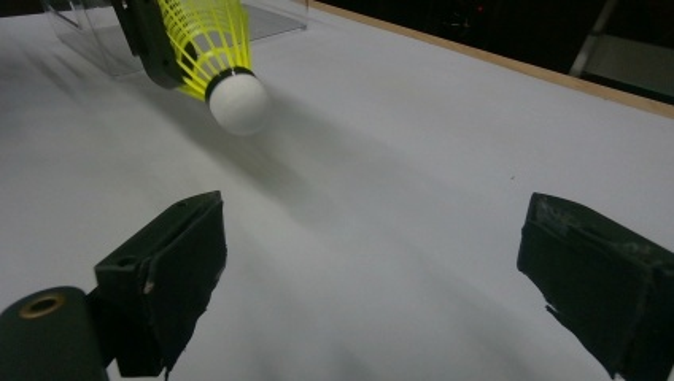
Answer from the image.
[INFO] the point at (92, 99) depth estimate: 290 mm.
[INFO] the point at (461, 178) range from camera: 232 mm.
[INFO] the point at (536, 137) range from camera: 276 mm.
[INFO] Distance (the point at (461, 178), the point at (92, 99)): 303 mm.
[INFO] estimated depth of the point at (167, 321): 65 mm.
